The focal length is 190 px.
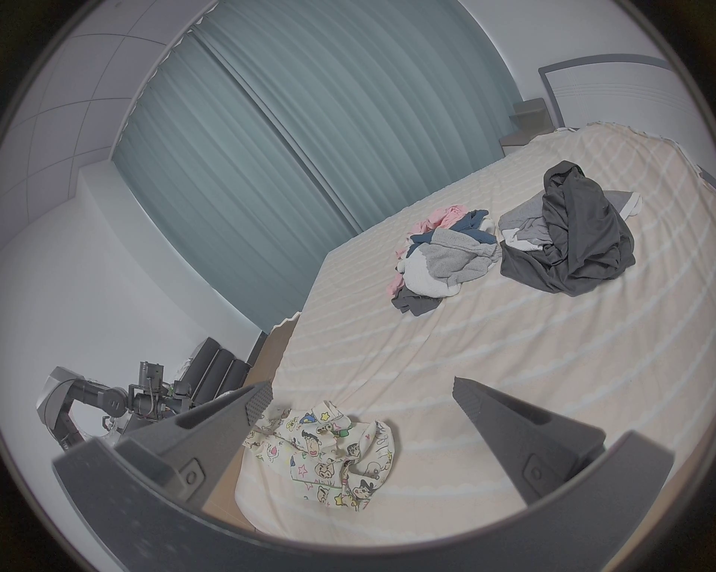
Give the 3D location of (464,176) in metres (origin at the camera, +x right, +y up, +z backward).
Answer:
(0.811, 0.825, -1.222)

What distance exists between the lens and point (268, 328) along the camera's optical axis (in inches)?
87.24

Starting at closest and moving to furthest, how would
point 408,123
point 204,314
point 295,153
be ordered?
point 408,123
point 295,153
point 204,314

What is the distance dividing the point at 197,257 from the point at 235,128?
1.286 m

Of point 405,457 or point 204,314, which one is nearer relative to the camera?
point 405,457

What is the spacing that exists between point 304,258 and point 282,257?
20.7 cm

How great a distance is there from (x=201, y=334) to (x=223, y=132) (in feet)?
5.878

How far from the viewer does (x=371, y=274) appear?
2.650ft

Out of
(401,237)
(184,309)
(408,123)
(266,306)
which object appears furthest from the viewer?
(266,306)

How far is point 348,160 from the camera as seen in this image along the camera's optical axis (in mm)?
1201

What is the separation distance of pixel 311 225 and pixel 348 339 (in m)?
1.179

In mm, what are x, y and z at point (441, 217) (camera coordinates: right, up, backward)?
(266, 216, -561)

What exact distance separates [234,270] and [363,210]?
1380 mm

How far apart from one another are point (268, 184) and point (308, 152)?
1.302ft

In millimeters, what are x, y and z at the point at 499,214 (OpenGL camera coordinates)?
(493, 247, -549)

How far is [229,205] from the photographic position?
1.372 meters

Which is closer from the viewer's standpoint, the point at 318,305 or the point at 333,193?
the point at 318,305

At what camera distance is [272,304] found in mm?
2008

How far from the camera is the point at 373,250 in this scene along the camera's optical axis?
0.987 meters

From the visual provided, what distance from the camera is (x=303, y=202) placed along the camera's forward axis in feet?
4.558

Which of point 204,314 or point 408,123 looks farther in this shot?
point 204,314

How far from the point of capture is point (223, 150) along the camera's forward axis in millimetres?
1103

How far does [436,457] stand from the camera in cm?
22.8
